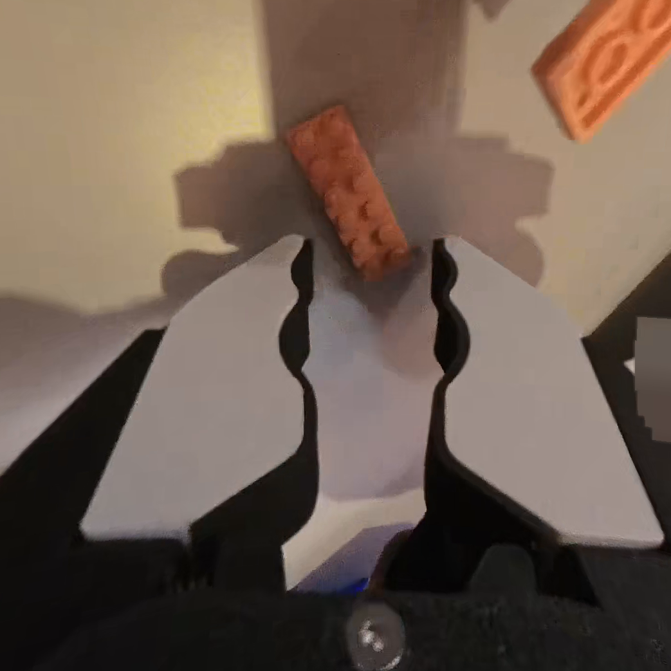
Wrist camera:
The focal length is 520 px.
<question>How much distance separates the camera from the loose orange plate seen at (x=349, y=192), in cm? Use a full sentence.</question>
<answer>From the lens, the loose orange plate seen at (x=349, y=192) is about 13.3 cm away.</answer>
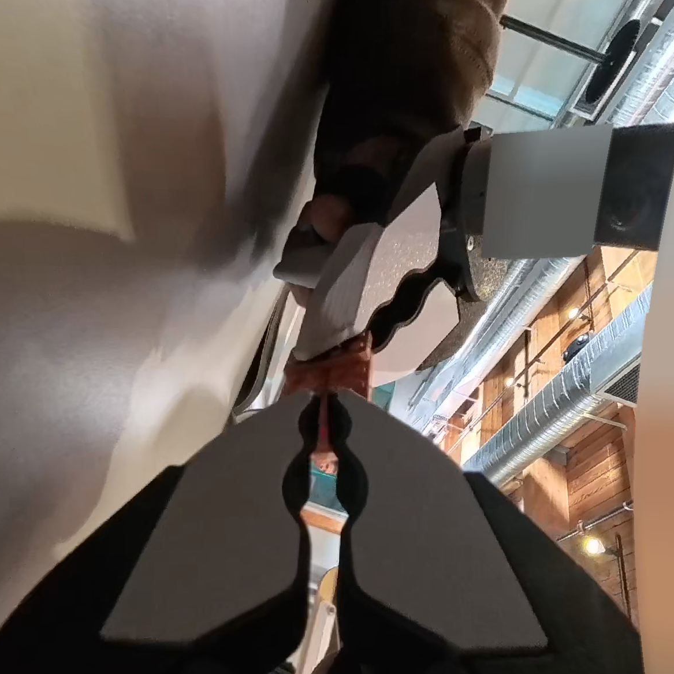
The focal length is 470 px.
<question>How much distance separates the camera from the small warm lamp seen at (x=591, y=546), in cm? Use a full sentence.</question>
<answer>From the lens, the small warm lamp seen at (x=591, y=546) is about 324.0 cm away.</answer>
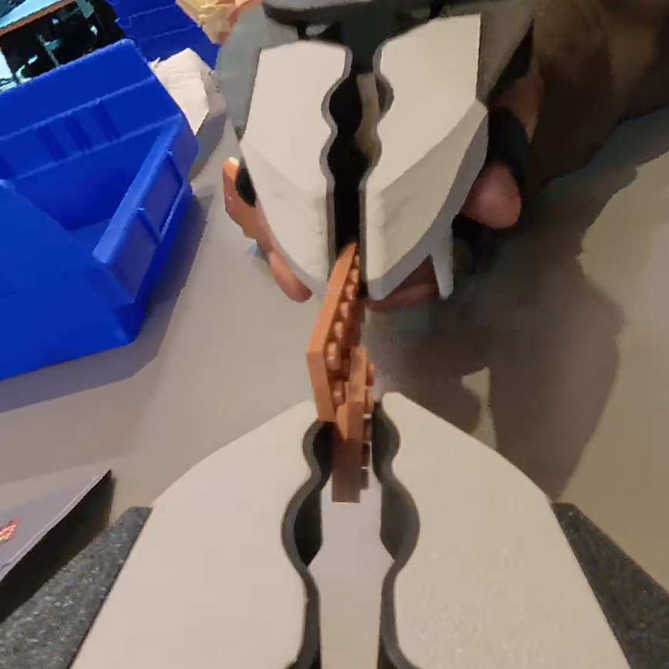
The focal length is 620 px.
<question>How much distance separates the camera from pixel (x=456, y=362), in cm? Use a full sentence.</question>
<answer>From the lens, pixel (x=456, y=362) is about 25.3 cm away.</answer>
